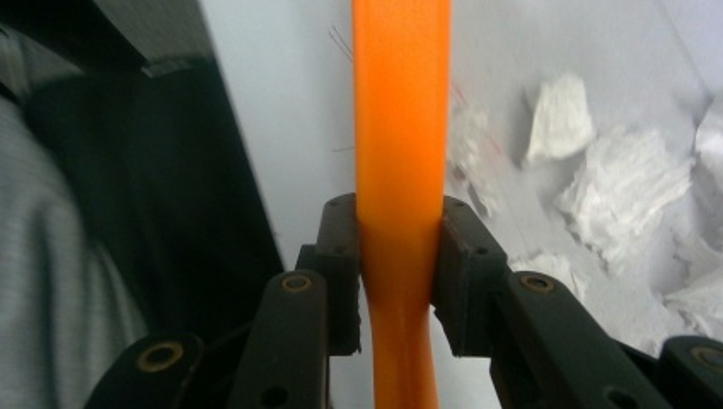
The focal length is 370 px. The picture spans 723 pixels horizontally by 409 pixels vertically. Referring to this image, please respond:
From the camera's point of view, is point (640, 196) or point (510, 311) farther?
point (640, 196)

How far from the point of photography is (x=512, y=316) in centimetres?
6.7

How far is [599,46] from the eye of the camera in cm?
16.4

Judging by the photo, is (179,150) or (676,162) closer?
(676,162)

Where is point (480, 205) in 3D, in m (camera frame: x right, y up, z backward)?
(0.054, 0.000, -0.167)

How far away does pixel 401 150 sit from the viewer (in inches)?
3.34

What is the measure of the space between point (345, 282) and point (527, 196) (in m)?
0.12

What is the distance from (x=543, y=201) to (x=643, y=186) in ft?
0.12

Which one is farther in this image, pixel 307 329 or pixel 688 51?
pixel 688 51

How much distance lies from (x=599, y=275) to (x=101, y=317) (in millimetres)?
305

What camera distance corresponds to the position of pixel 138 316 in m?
0.27

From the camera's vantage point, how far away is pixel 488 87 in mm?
171

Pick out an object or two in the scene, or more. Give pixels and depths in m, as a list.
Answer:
- orange handle (401, 171): 0.086 m

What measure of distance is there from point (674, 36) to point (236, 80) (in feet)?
0.67

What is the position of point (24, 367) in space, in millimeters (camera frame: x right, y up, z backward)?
(-198, -96, -218)

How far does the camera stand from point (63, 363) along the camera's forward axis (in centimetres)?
23.4

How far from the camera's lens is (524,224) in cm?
16.2

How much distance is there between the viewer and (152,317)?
0.893 ft
